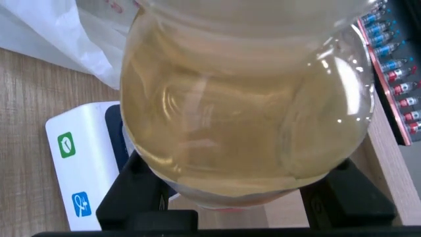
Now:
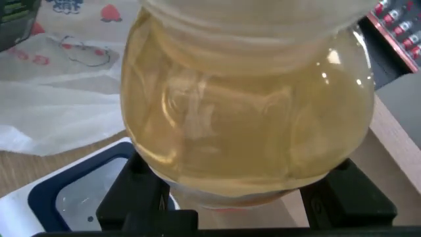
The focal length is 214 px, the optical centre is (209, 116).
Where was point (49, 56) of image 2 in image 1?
[122, 7]
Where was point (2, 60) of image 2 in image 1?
out of view
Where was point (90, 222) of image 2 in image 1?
hidden
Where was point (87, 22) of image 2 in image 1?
out of view
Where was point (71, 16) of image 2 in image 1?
out of view
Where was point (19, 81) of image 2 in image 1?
[98, 18]
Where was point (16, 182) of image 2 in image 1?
[75, 102]
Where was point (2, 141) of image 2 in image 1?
[89, 60]
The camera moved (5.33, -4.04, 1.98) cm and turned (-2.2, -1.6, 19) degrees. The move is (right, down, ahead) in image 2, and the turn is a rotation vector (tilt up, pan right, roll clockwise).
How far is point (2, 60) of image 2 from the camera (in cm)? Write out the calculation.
Match in image 1: out of view, so can't triangulate
Estimated depth ≈ 23.8 cm
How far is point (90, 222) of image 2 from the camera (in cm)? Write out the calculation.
Match in image 1: hidden, so can't triangulate
Estimated depth ≈ 16.7 cm
